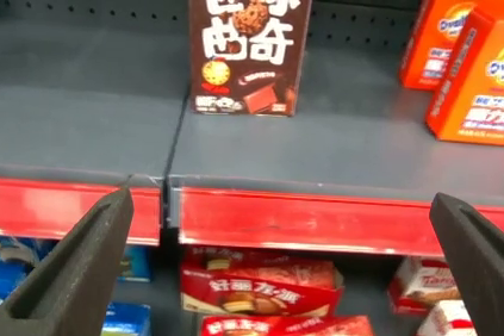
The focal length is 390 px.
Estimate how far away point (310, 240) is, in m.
0.260
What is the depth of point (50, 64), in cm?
35.5
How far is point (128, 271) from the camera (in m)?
0.647
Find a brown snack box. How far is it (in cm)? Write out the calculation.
Position in the image: (247, 31)
Edges: (191, 57), (302, 57)
Span in the image = 302 - 191 = 111 px
True span ~ 8.1 cm
Depth = focal length * true span / span in the image = 390 * 8.1 / 111 = 28.5 cm
